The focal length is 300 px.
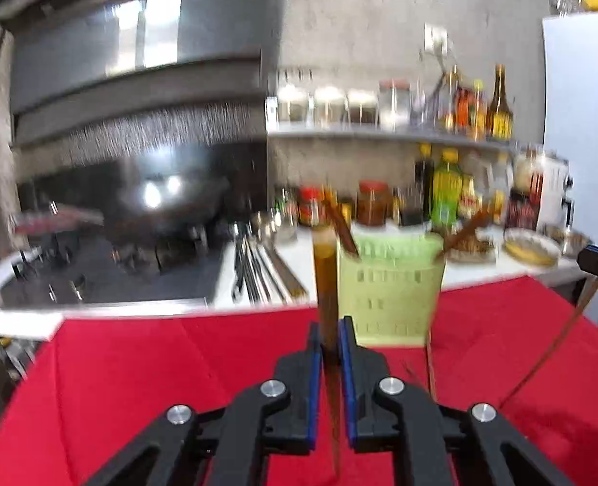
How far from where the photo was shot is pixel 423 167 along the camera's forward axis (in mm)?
841

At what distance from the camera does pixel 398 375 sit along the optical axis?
33.3cm

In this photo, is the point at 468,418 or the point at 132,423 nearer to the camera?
the point at 468,418

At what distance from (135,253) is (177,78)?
47.1 cm

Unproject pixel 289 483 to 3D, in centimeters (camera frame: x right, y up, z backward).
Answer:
(-1.5, -21.9, -20.8)

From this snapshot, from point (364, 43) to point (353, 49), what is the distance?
0.04m

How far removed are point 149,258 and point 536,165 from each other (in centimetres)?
111.4

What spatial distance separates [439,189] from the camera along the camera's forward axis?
0.86 meters

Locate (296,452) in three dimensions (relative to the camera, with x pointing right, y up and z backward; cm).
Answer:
(-0.2, -5.3, -6.3)

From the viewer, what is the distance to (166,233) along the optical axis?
1.814 feet

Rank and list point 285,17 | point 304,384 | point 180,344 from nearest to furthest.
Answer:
point 304,384
point 180,344
point 285,17

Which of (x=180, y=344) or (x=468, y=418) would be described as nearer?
(x=468, y=418)

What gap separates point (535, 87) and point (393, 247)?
1.09 metres

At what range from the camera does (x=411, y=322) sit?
375 millimetres

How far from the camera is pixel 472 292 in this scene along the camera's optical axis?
49.9 centimetres

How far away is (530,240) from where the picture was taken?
2.162ft

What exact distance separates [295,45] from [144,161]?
541mm

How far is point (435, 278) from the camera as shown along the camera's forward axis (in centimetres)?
34.7

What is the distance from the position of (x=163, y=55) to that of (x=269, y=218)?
55.2 cm

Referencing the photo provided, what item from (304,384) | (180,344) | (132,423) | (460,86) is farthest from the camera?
(460,86)

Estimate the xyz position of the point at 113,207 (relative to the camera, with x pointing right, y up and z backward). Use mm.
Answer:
(-494, 100, -678)

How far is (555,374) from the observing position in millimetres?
275
